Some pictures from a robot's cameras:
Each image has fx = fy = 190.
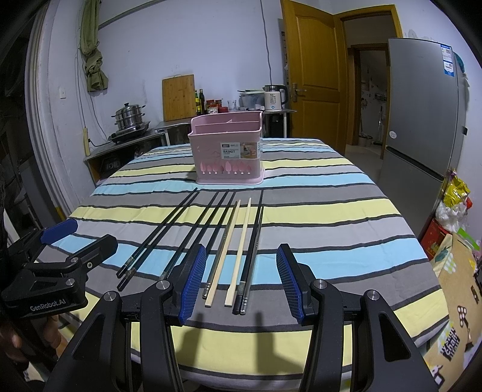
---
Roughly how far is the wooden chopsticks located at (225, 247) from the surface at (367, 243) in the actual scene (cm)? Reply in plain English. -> The real-world distance between the wooden chopsticks located at (225, 247) and the surface at (367, 243) is approximately 20 centimetres.
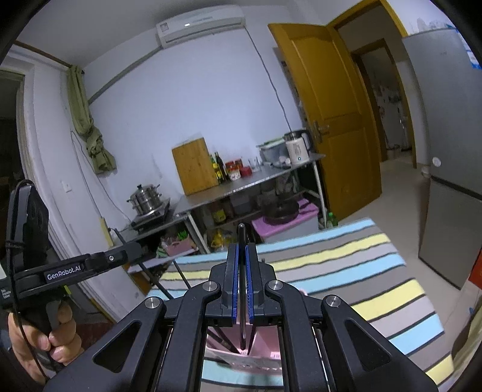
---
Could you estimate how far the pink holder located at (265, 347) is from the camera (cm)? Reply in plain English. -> The z-distance from the camera to the pink holder located at (265, 347) is 22 centimetres.
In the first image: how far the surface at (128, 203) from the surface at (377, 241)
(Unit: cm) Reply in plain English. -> As the crow flies, the surface at (128, 203) to the surface at (377, 241) is 47 centimetres.
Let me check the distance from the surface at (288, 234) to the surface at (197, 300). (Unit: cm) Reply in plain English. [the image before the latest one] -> Taking depth into account, the surface at (288, 234) and the surface at (197, 300) are 15 centimetres apart.
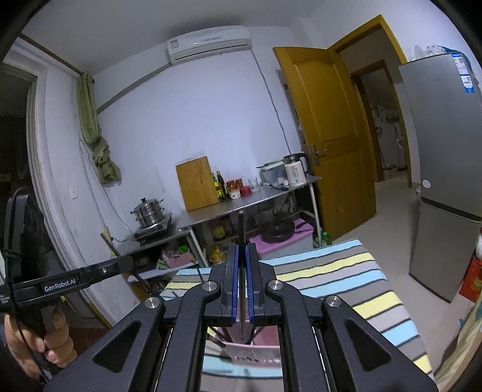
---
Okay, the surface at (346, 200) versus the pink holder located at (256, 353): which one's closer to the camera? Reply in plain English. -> Out of the surface at (346, 200) and the pink holder located at (256, 353), closest to the camera is the pink holder located at (256, 353).
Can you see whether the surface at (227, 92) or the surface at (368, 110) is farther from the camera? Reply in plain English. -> Comparing how far the surface at (227, 92) and the surface at (368, 110) are from the camera, the farther is the surface at (368, 110).
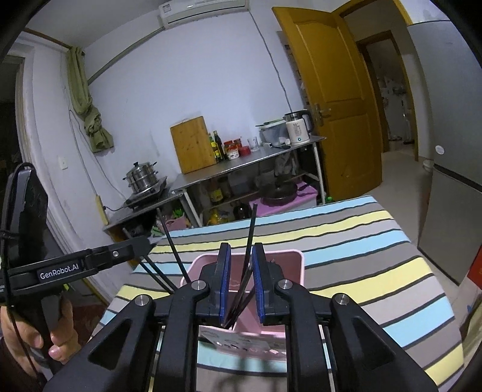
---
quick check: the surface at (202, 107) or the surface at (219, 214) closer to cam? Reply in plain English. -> From the camera's viewpoint, the closer of the surface at (202, 107) and the surface at (219, 214) is the surface at (202, 107).
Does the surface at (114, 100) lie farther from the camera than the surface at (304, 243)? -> Yes.
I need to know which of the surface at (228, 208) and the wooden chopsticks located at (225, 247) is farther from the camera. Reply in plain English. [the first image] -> Comparing the surface at (228, 208) with the wooden chopsticks located at (225, 247), the object at greater depth is the surface at (228, 208).
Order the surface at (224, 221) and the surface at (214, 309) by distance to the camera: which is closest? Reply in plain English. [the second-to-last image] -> Measured from the camera, the closer of the surface at (224, 221) and the surface at (214, 309) is the surface at (214, 309).
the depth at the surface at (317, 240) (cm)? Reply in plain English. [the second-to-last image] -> The surface at (317, 240) is at a depth of 154 centimetres.
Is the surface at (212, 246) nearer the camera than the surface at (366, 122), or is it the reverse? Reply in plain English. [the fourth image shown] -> Of the surface at (212, 246) and the surface at (366, 122), the camera is closer to the surface at (212, 246).
